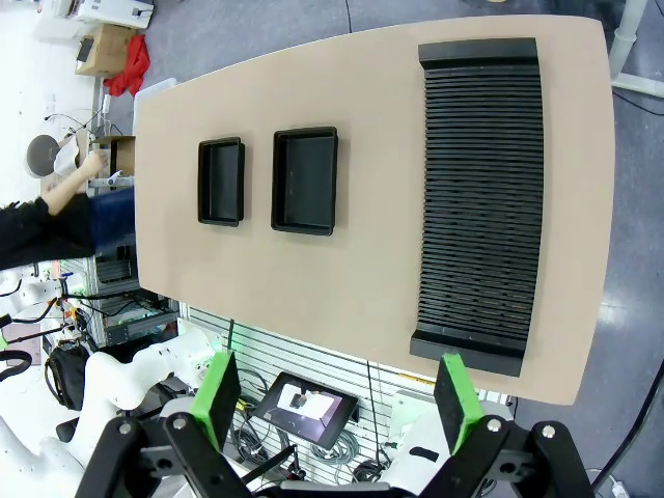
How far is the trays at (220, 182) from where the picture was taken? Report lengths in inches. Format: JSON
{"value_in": 32.1}
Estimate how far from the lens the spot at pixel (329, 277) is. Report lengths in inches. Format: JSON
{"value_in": 27.3}
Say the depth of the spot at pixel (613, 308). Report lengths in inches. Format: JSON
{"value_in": 43.6}
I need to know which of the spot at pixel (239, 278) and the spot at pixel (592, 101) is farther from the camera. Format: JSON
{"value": "spot at pixel (239, 278)"}
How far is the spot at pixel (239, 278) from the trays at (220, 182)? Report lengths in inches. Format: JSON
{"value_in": 8.9}
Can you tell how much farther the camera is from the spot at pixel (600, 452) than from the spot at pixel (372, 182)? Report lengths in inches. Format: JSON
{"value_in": 21.0}
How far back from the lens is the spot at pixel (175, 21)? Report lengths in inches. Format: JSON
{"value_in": 85.0}
